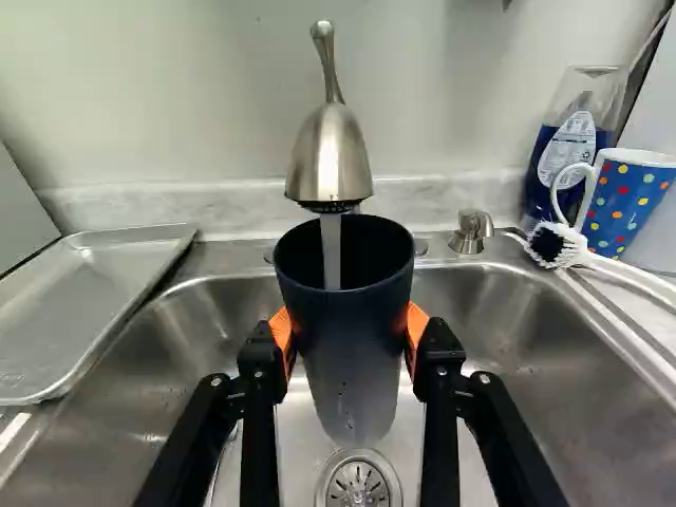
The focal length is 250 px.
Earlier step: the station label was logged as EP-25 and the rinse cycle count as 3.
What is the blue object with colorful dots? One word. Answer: Mug
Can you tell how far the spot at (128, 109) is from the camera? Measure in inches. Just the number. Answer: 14.5
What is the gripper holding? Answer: The gripper is holding a dark, tall cup under the faucet.
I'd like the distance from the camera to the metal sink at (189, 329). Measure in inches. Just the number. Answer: 13.7
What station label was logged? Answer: EP-25
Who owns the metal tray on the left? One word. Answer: Unknown
